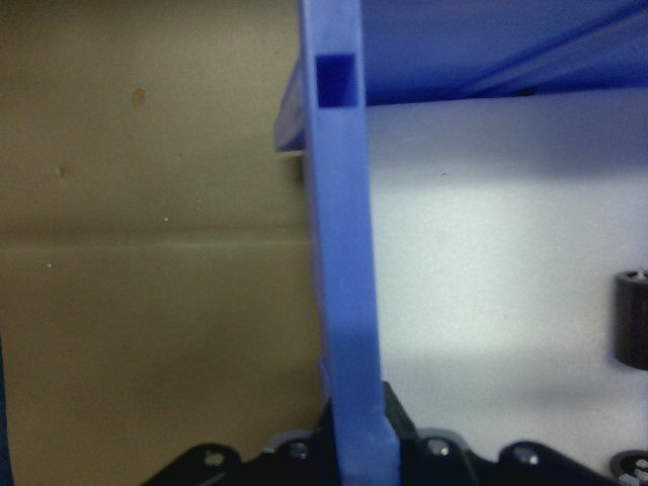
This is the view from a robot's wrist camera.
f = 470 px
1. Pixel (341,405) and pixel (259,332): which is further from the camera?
pixel (259,332)
